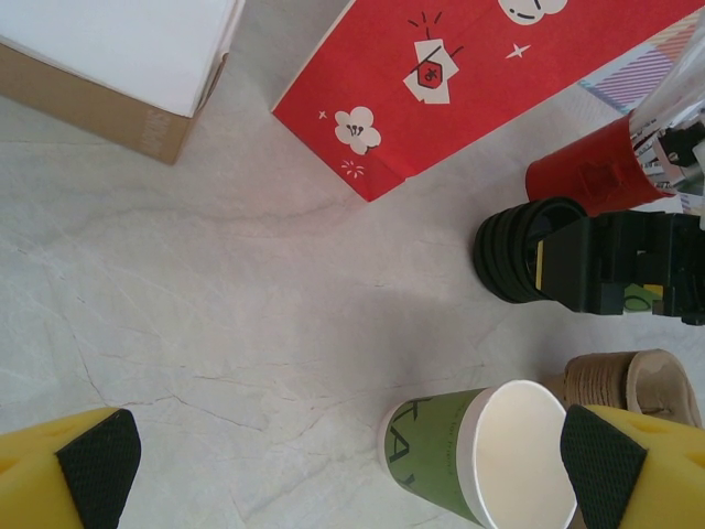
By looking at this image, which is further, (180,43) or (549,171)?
(549,171)

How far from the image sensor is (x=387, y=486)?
310 mm

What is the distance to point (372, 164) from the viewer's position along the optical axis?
326 mm

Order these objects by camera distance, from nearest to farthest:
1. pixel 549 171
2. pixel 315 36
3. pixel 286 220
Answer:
pixel 286 220 → pixel 315 36 → pixel 549 171

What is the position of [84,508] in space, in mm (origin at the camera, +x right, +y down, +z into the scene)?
(-46, 43, 76)

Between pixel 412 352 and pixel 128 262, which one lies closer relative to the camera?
pixel 128 262

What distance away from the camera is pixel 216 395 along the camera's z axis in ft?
0.877

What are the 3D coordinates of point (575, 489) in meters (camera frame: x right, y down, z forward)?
(0.048, 0.047, 0.090)

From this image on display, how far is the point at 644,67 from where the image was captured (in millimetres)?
635

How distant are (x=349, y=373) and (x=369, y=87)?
0.198 meters

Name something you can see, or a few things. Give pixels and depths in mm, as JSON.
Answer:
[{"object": "white-topped cardboard box", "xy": [110, 55], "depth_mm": 229}, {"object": "red paper bag", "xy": [463, 77], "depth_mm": 243}]

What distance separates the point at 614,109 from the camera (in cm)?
71.6

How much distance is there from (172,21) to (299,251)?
16.5cm

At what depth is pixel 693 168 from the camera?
0.855ft

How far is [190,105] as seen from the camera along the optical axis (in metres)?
0.244

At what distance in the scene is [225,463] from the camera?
0.852ft

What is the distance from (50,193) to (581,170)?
0.454 m

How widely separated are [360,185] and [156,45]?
0.173m
